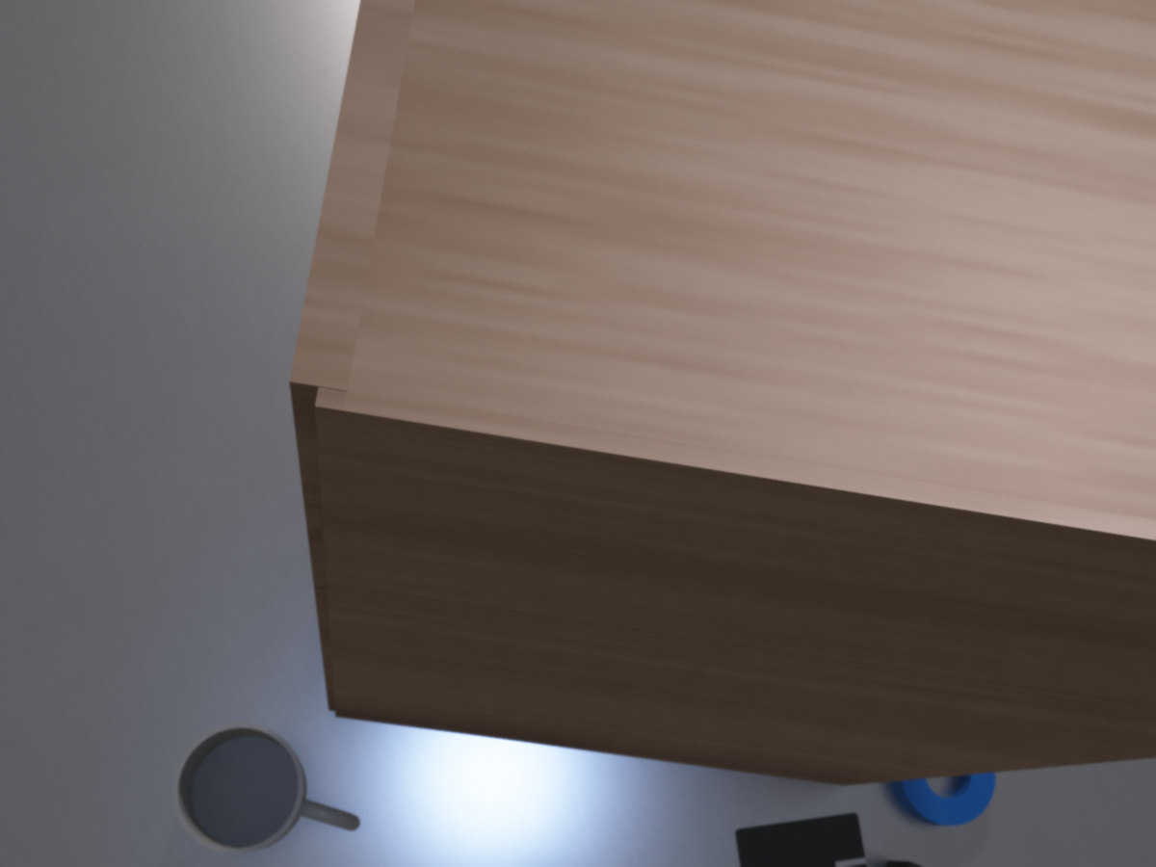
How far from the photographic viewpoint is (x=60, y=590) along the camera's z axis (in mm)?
938

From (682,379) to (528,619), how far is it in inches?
8.06

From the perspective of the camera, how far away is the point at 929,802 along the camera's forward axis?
970 mm

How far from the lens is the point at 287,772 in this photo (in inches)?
36.48

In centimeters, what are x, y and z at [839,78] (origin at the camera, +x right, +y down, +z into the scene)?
(5.1, -7.0, 28.7)

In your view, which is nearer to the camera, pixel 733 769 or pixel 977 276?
pixel 977 276

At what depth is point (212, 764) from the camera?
92.1 cm

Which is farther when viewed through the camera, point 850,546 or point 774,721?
point 774,721

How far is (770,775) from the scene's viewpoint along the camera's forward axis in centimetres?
97.0

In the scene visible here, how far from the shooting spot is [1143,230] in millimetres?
288

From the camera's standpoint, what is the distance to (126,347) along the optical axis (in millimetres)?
986

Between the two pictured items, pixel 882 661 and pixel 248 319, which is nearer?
pixel 882 661

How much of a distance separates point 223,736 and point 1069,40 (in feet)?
2.353

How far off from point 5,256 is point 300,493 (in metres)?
0.258

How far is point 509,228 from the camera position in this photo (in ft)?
0.877

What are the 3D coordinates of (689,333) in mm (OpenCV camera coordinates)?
(20, -18, 268)

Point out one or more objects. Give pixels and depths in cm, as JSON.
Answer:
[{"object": "mug", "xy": [246, 790], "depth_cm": 92.0}]

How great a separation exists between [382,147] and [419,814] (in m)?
0.735
